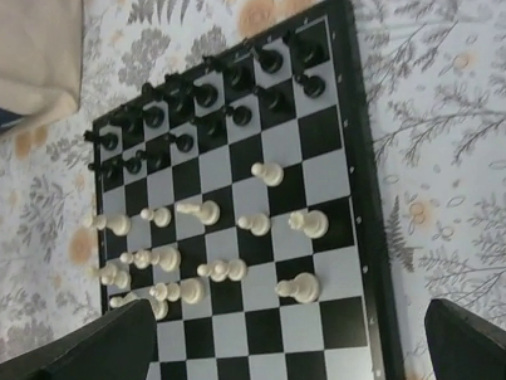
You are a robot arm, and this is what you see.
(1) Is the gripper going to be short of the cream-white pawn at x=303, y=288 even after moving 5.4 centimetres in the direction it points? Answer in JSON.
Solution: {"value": true}
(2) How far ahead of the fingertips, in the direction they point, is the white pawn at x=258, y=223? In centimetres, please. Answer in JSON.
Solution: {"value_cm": 15.9}
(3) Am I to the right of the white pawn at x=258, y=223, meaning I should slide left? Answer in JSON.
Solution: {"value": true}
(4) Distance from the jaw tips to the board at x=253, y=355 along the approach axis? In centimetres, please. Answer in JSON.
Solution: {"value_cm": 8.8}
